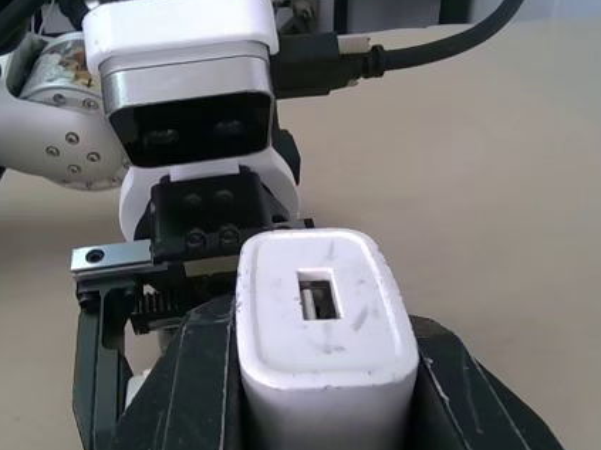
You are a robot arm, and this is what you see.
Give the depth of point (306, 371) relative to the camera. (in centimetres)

Roughly 6.7 centimetres.

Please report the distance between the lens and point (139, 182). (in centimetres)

Roughly 19.2 centimetres.

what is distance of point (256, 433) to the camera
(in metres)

Roughly 0.070 metres.

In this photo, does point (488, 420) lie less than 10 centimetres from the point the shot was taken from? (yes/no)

Yes.

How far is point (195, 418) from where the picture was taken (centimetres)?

Roughly 5.9 centimetres.

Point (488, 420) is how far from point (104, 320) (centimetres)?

Roughly 13.0 centimetres.

